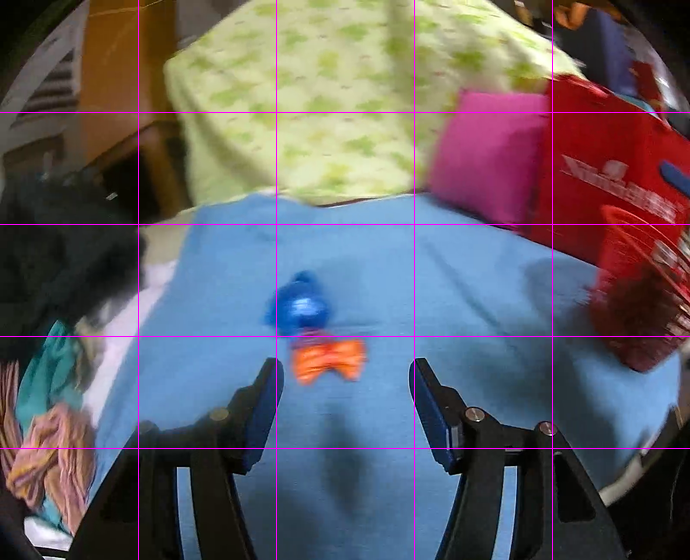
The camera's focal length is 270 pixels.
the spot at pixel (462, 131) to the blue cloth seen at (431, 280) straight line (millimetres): 465
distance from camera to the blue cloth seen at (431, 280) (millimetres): 381
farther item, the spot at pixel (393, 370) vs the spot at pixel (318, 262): spot at pixel (318, 262)
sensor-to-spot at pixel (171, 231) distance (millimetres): 674
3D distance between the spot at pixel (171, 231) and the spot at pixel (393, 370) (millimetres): 764
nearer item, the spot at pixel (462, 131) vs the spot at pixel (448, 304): spot at pixel (448, 304)
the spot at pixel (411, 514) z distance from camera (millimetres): 145
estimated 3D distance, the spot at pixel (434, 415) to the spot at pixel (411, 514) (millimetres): 144
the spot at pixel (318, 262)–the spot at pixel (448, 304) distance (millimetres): 243
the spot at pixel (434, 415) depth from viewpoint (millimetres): 81
